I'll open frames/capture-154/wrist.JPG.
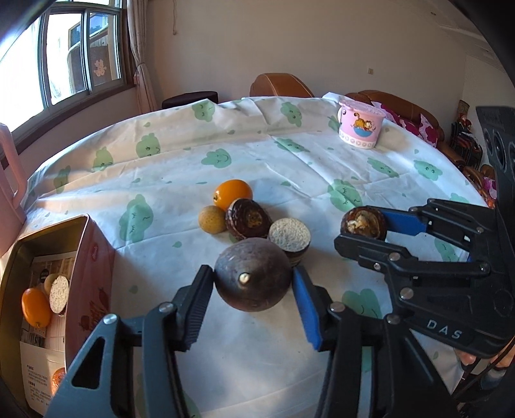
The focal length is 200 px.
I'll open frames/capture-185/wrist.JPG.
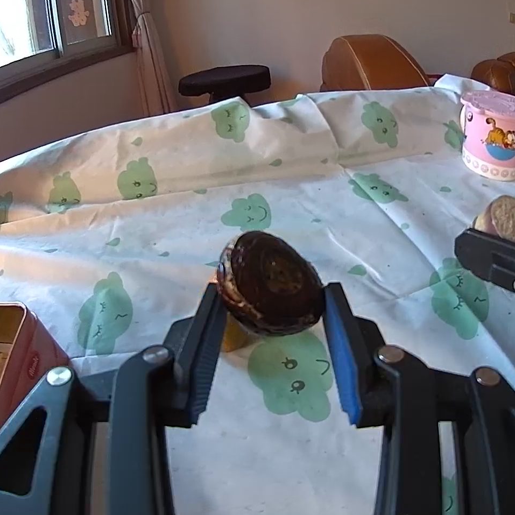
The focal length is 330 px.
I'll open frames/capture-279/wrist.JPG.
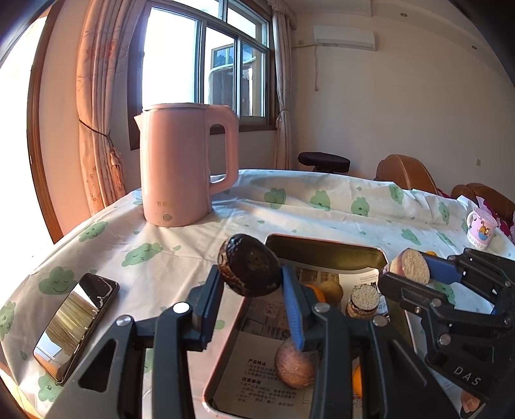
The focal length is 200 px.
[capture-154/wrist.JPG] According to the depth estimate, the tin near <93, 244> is 4.8 in from the camera.
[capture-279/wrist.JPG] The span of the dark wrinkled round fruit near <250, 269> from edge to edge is 1.6 in.
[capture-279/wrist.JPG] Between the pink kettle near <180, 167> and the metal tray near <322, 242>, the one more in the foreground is the metal tray.
